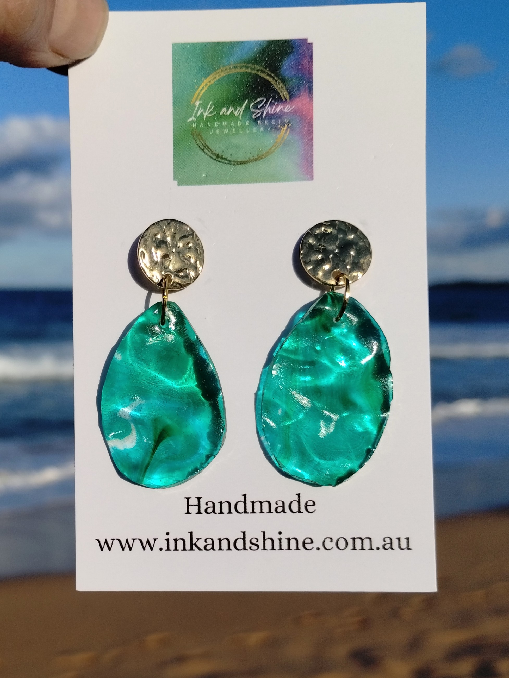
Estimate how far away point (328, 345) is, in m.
0.081
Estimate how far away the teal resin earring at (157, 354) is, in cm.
8.5
